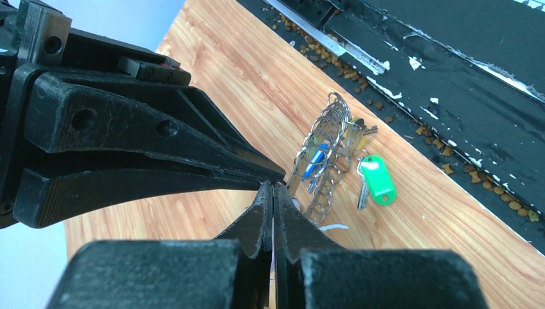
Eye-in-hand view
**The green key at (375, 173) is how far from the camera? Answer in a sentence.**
The green key at (375, 173) sits about 24.9 centimeters away.

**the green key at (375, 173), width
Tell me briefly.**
Best guess: 2.0 centimeters.

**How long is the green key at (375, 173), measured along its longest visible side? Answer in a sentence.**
It's 4.7 centimeters long.

